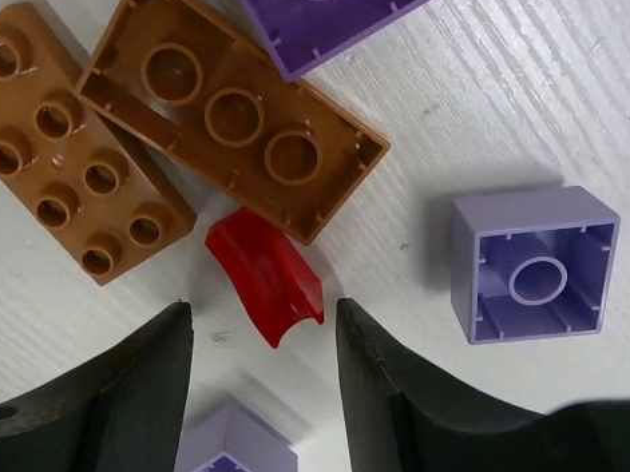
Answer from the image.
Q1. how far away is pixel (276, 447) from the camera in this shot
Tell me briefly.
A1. That's 16.7 cm.

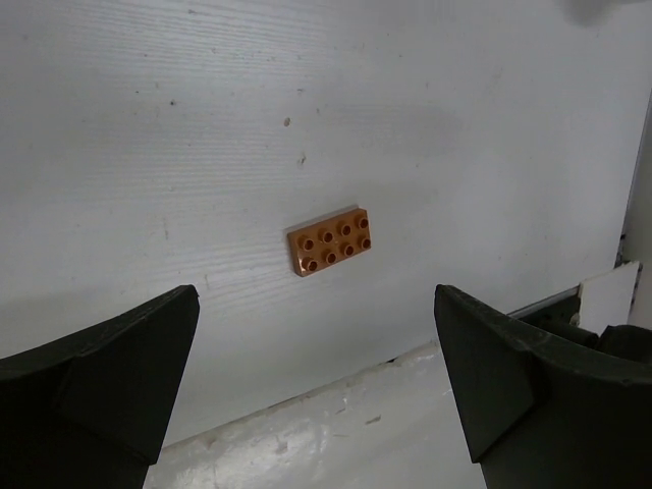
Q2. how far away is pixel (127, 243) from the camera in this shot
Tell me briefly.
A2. That's 21.9 cm.

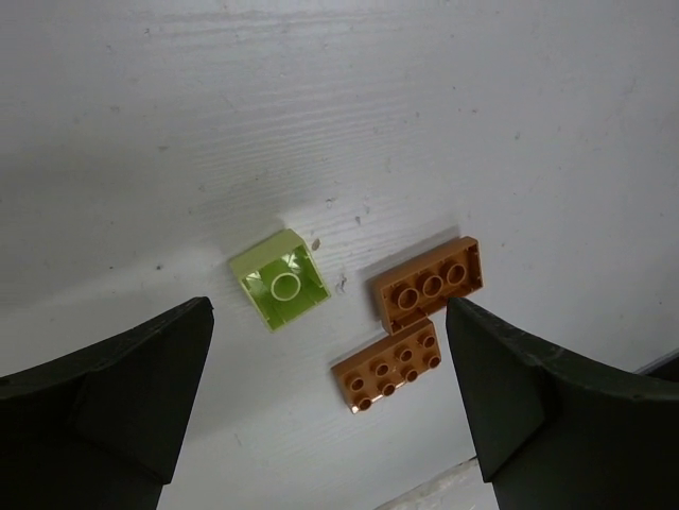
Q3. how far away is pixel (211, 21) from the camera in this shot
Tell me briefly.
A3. That's 15.2 cm.

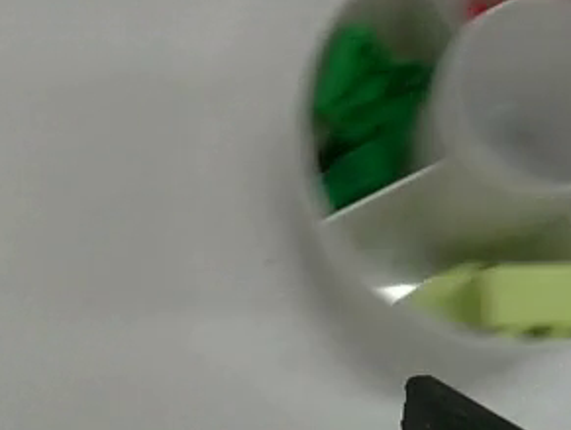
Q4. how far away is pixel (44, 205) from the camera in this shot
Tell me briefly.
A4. That's 35.5 cm.

